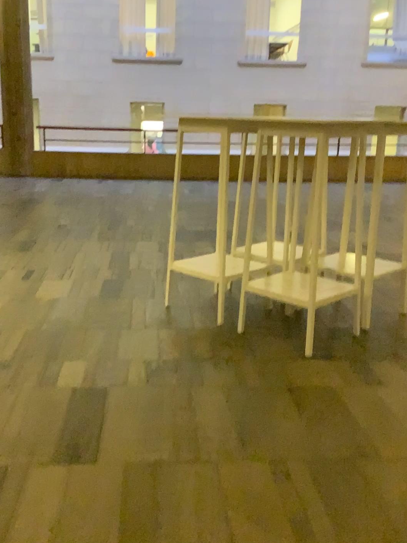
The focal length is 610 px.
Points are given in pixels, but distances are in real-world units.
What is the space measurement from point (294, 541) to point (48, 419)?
3.51 feet

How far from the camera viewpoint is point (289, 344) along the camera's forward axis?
3.25 meters

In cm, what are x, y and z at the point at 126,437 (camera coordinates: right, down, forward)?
(-28, 61, 227)

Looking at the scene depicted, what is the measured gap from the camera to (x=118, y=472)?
206 cm

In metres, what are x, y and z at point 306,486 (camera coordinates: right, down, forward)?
(0.33, 0.69, 2.01)

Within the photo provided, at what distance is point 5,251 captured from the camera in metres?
4.89

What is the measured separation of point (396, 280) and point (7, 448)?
3040 millimetres

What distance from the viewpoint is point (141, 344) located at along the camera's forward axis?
10.4 ft

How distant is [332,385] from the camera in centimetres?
277

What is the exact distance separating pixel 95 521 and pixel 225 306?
83.0 inches

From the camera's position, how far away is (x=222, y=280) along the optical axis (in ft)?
12.3

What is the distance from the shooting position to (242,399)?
260 centimetres

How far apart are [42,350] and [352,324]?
5.60 ft

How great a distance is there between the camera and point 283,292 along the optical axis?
3.52 m

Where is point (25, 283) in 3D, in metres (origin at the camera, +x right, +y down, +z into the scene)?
(-1.20, 0.08, 4.10)

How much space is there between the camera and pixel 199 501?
75.7 inches
